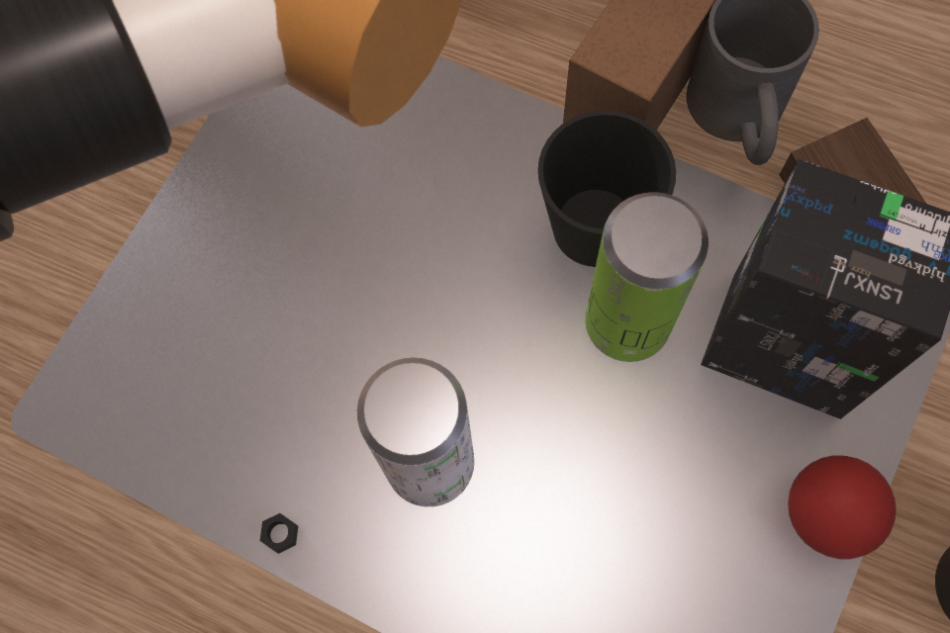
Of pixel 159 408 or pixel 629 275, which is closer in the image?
pixel 629 275

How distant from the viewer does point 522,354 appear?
65.1 centimetres

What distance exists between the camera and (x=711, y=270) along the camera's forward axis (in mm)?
666

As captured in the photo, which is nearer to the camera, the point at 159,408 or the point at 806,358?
the point at 806,358

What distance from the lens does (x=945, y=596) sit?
0.59 metres

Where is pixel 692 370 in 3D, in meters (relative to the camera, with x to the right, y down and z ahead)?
(0.132, 0.033, 0.645)

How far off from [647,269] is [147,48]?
0.27m

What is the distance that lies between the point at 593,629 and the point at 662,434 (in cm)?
12.1

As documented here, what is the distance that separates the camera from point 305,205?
2.259ft

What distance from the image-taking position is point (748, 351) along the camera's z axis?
59.4 centimetres

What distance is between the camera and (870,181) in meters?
0.65

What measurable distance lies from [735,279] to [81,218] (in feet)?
1.37

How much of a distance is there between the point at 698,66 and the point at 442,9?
324 millimetres

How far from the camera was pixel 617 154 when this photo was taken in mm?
646

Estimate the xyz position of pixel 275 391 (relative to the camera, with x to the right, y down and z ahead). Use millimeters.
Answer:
(-122, 46, 648)

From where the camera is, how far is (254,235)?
0.68m

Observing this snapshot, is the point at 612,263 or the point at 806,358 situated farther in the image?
the point at 806,358
